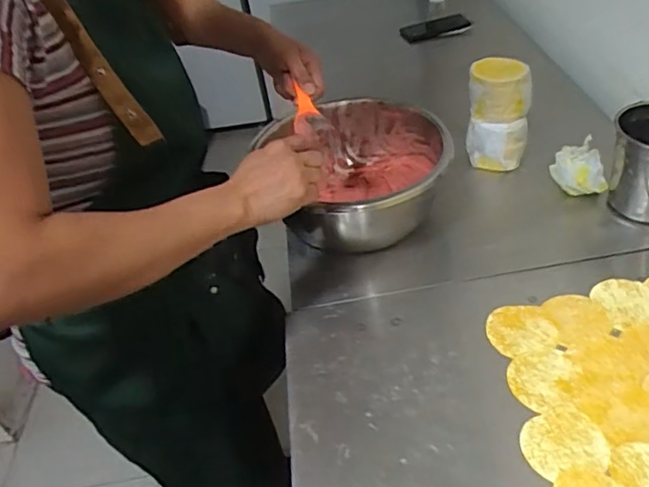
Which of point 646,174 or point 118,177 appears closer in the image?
point 118,177

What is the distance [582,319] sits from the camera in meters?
0.692

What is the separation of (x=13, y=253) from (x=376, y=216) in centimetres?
48.7

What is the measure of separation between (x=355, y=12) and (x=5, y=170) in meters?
1.085

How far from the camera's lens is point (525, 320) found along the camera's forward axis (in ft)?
2.302

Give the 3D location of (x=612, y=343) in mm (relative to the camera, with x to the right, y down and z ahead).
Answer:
(339, 117, 662)

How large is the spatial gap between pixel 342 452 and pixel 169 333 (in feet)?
0.817

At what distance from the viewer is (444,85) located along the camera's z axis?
1467mm

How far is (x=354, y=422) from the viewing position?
640mm

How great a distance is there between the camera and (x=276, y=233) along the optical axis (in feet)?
6.307

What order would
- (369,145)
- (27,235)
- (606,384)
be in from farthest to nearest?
(369,145) → (606,384) → (27,235)

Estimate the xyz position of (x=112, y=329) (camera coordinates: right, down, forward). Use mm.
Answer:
(-235, 95, 677)

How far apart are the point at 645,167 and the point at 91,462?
1.550 metres

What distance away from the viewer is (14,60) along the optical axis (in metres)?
0.494

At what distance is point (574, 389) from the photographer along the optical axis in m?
0.625

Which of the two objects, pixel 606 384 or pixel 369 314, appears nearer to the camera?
pixel 606 384

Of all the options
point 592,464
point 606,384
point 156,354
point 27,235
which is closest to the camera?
point 27,235

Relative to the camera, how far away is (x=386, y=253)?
0.825 meters

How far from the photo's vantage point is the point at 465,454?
59.0 centimetres

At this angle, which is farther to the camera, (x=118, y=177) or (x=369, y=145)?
(x=369, y=145)

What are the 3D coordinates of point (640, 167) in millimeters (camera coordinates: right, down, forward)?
(429, -104, 754)

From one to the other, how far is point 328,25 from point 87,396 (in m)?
1.067

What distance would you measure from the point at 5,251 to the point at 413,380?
42.6 cm
